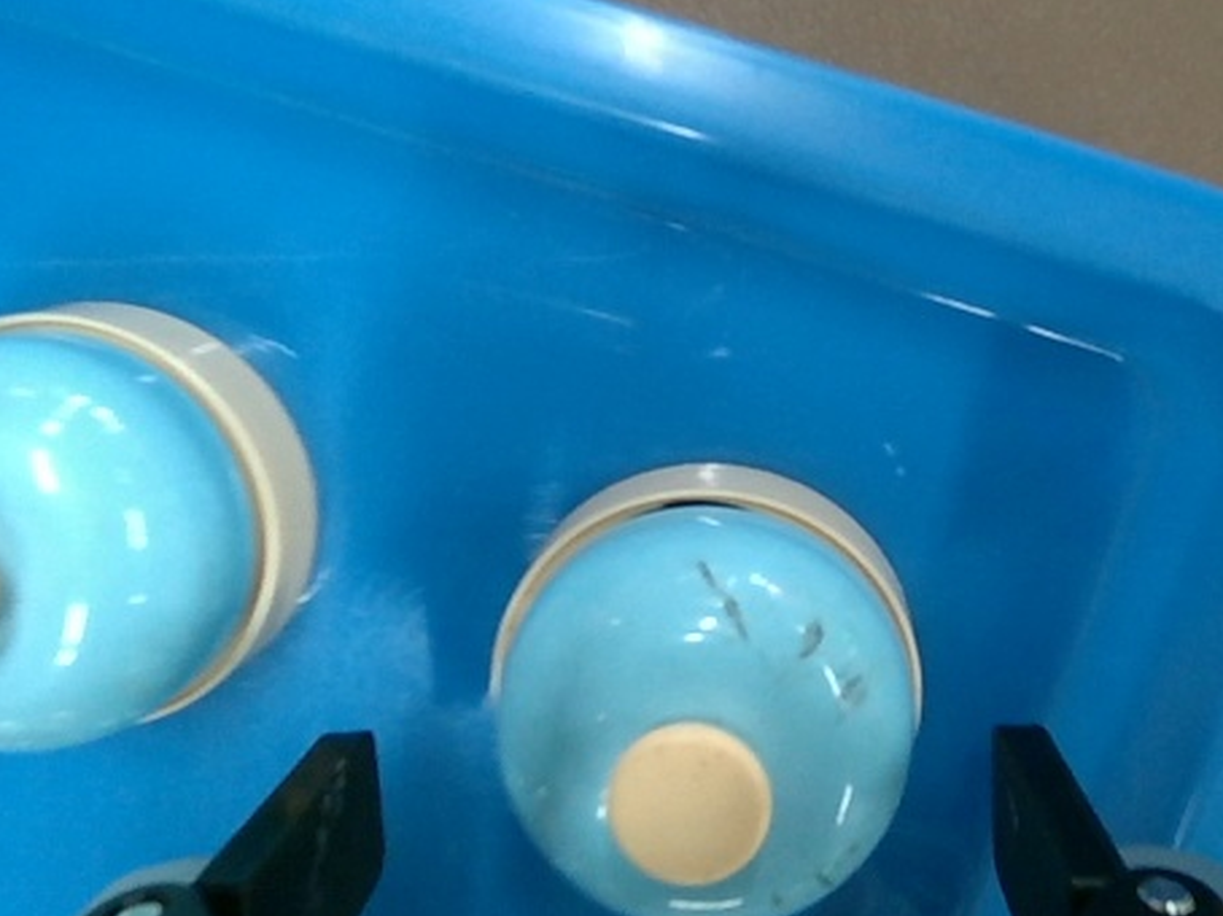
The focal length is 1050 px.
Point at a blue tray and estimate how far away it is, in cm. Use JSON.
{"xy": [542, 243], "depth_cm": 15.7}
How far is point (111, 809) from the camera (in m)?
0.17
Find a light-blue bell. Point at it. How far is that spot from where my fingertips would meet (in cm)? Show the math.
Where the fingertips would meet: at (686, 747), depth ≈ 16.4 cm
Light-blue bell: at (106, 499), depth ≈ 13.1 cm
Ahead = object depth − fingertip depth = 13.1 − 16.4 = -3.3 cm
Right of the fingertips ≈ -7.1 cm
Down from the fingertips ≈ -4.3 cm
Distance = √(ahead² + right² + down²) = √((-3.3)² + (-7.1)² + (-4.3)²) = 8.9 cm
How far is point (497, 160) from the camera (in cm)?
15.4
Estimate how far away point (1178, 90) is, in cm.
15.5
